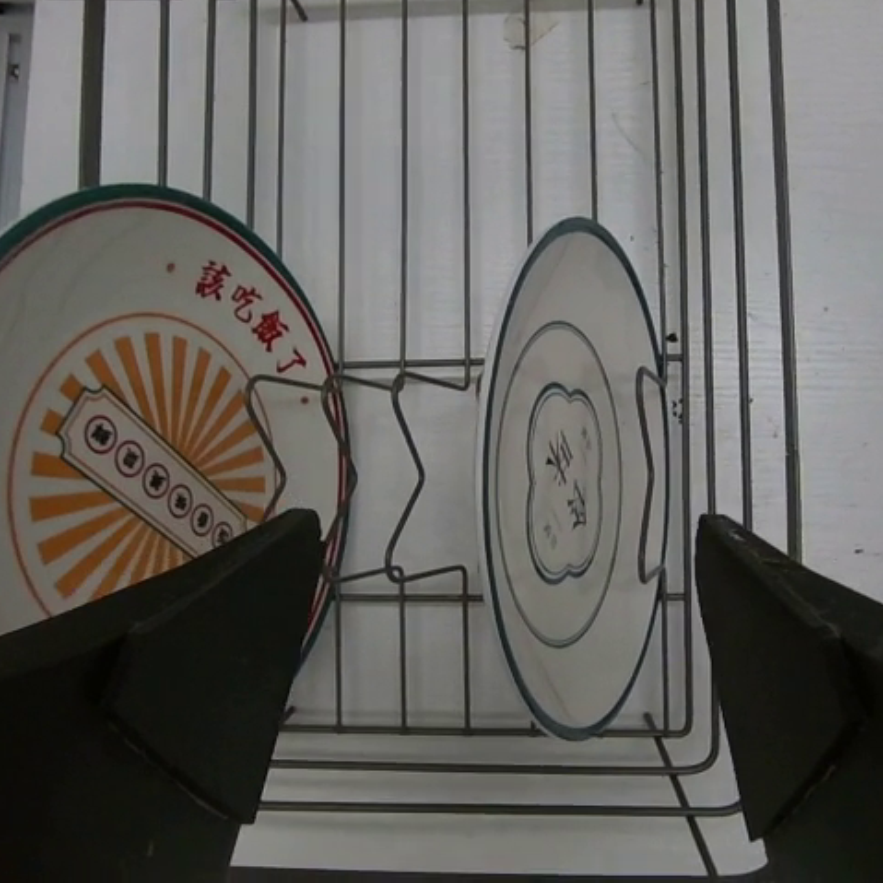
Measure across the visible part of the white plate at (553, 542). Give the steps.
Physical size ~ 17.0 cm
Edge pixels: (573, 218), (573, 738)
Apparent size = 738 - 218 = 520 px
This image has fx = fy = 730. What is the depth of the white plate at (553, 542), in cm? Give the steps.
Depth = focal length * physical size / apparent size = 730 * 17.0 / 520 = 23.9 cm
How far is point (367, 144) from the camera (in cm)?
37.0
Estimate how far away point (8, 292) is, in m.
0.191
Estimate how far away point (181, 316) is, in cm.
27.0
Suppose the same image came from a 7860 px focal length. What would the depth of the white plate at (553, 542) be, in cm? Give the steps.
Depth = focal length * physical size / apparent size = 7860 * 17.0 / 520 = 257.0 cm
